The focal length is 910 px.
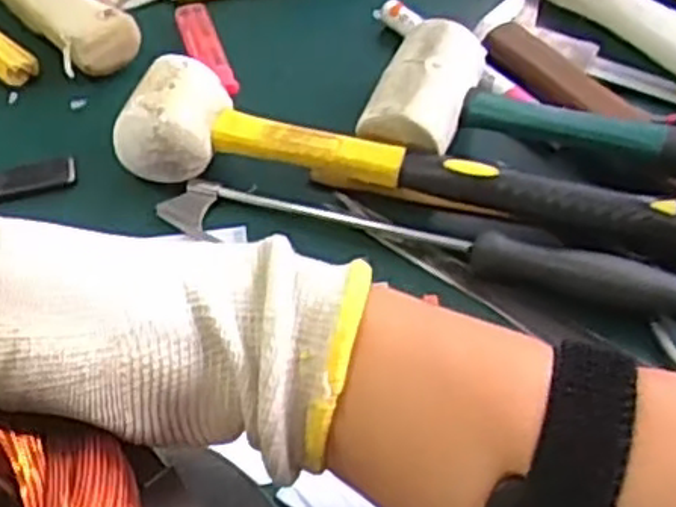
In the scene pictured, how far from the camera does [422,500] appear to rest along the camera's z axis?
21.2 cm

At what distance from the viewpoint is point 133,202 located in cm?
47.5

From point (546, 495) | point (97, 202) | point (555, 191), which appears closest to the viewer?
point (546, 495)

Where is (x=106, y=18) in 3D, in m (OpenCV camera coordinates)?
(-0.133, -0.134, 0.520)

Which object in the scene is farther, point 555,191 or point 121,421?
point 555,191

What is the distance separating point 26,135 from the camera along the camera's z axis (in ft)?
1.671

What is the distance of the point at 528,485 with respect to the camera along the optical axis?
0.203m

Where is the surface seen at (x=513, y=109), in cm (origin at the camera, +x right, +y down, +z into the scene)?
(8.9, -7.3, 46.1)

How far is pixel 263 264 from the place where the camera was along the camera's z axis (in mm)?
217

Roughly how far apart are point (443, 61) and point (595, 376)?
0.286m

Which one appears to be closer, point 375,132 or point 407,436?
point 407,436

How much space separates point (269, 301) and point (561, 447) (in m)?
0.074

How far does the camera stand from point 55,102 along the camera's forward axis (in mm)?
523

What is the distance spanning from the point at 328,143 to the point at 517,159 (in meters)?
0.109

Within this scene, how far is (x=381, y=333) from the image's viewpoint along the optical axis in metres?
0.213

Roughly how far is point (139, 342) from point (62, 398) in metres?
0.020

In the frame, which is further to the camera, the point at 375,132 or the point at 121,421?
the point at 375,132

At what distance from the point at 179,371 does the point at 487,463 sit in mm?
74

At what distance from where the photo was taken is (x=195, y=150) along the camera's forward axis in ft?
1.488

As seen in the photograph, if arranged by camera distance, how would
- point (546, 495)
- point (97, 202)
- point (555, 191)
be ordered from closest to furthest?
point (546, 495), point (555, 191), point (97, 202)

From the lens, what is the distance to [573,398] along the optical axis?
205 millimetres

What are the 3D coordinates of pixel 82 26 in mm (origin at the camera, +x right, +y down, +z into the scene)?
(-145, -129, 515)

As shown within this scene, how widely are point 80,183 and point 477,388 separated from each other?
1.079 feet
